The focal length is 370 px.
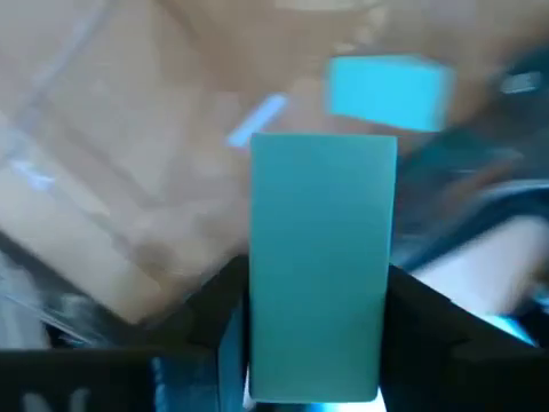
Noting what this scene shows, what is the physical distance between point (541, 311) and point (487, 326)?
1.028ft

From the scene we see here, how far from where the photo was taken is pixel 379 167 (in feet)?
0.24

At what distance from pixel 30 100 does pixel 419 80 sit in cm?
20.8

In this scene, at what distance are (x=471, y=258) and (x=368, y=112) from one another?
5.85 inches

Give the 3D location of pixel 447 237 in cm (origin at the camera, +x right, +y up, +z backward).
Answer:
(12.3, -2.2, -26.1)

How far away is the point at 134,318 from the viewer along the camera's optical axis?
0.28 metres

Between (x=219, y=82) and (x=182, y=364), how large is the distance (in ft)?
0.59

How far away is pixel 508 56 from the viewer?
20.5 centimetres

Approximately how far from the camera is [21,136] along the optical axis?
20.1 centimetres

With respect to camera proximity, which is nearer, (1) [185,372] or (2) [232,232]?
(1) [185,372]

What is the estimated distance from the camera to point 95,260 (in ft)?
0.81

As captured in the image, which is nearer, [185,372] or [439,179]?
[185,372]

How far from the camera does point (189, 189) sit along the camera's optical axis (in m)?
0.23

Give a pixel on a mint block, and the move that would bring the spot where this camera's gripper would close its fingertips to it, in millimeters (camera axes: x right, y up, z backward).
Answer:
(320, 263), offset (-1, 7, 33)

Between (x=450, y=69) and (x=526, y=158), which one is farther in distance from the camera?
(x=526, y=158)

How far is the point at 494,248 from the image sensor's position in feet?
0.89

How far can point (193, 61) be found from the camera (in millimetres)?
190

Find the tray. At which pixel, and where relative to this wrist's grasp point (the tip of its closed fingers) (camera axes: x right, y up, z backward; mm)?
(387,93), offset (51, 81, -93)

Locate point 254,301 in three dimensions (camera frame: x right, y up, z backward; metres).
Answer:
(-0.004, -0.020, -0.078)
